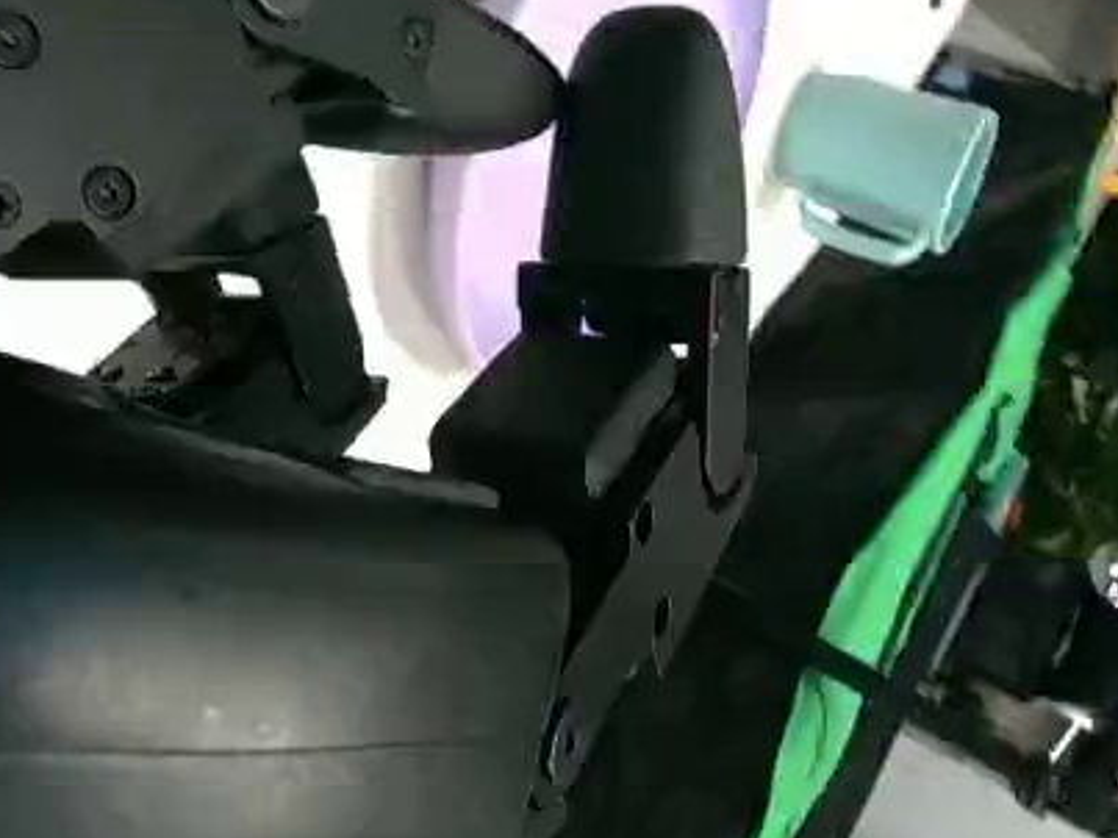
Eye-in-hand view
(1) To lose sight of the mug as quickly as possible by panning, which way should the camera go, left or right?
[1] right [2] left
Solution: 2
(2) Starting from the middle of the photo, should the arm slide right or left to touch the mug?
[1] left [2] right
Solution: 2
